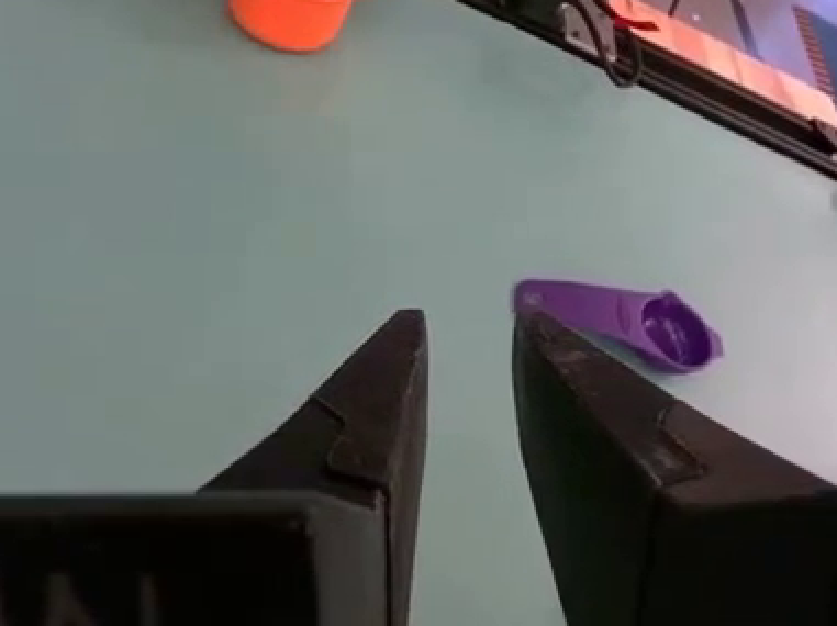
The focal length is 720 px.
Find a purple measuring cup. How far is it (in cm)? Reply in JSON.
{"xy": [644, 319], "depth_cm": 44.3}
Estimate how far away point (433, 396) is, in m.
0.37
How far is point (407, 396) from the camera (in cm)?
7.6
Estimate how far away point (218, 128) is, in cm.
42.1
